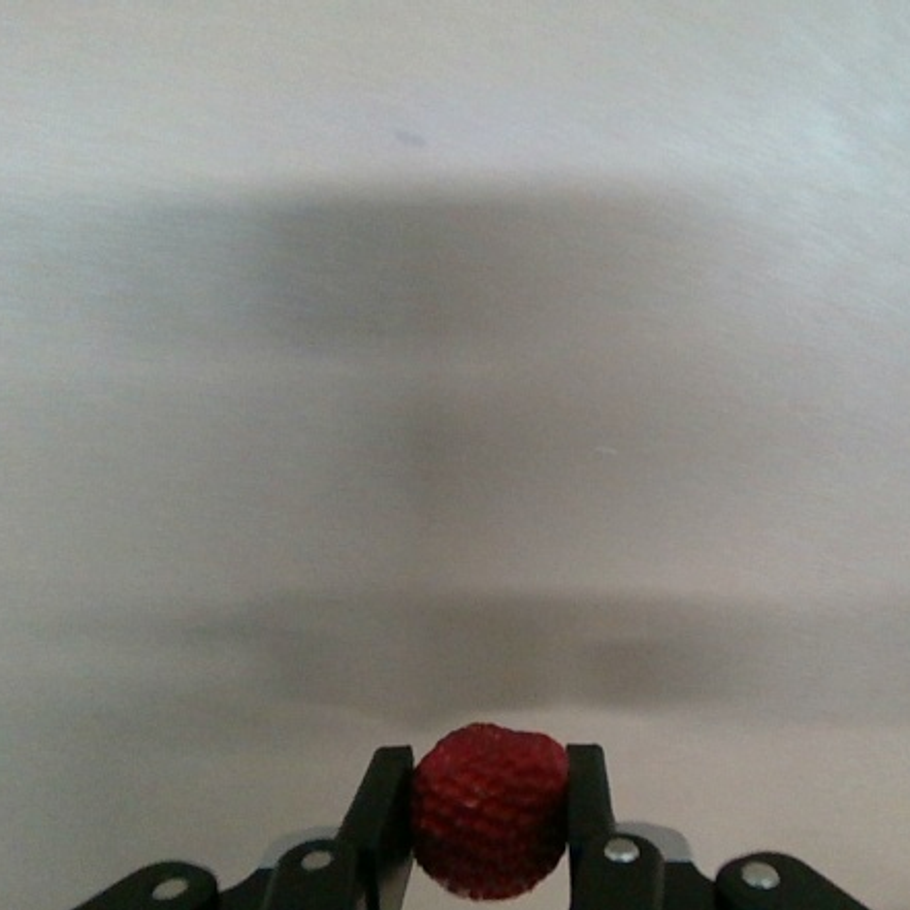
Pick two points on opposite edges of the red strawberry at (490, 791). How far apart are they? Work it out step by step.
Real size ~ 3.0 cm
Edge pixels: (490, 725), (490, 898)
Size in the image = 898 - 725 = 173 px
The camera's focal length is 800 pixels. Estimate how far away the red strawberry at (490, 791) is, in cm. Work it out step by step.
Depth = focal length * real size / size in the image = 800 * 3.0 / 173 = 13.9 cm
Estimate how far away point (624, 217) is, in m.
0.163
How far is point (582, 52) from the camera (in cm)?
15.3
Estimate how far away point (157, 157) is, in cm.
16.7
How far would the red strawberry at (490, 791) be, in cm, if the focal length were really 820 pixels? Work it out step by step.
Depth = focal length * real size / size in the image = 820 * 3.0 / 173 = 14.2 cm
